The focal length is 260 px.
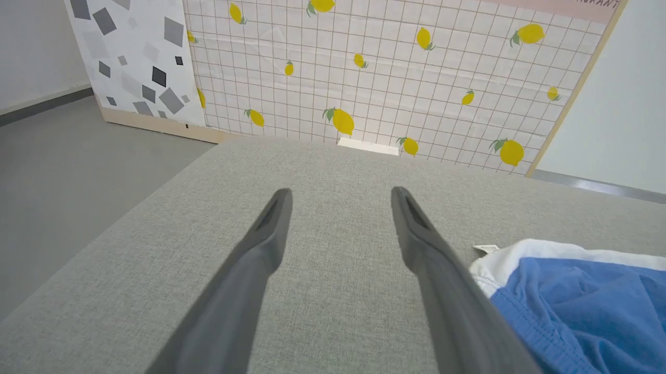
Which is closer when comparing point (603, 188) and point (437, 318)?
point (437, 318)

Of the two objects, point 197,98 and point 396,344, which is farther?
point 197,98

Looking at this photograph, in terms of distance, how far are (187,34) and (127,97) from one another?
1.485 ft

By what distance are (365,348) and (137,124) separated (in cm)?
136.8

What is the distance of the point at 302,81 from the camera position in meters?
0.869

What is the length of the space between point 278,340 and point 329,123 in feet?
2.686

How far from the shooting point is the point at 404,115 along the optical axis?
859 mm

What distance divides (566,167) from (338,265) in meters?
1.238

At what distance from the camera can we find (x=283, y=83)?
88.5 cm

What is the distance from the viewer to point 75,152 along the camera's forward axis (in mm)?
988

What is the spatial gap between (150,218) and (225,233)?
0.299 ft

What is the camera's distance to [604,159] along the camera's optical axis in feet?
3.118

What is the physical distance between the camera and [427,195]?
1.060ft

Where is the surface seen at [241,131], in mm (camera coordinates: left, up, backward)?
(361, 186, -1030)

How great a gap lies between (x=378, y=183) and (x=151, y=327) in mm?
270

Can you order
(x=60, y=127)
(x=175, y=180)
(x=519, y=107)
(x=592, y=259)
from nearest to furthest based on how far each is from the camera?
(x=592, y=259)
(x=175, y=180)
(x=519, y=107)
(x=60, y=127)

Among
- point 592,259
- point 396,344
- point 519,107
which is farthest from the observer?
point 519,107

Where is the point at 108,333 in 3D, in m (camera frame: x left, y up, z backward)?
(0.159, -0.113, -0.173)

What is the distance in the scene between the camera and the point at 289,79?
874 millimetres

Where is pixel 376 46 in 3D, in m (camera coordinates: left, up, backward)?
(-0.141, 0.397, -0.765)

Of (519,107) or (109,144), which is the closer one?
(519,107)

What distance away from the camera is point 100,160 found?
37.65 inches

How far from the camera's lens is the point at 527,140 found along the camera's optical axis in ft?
2.666
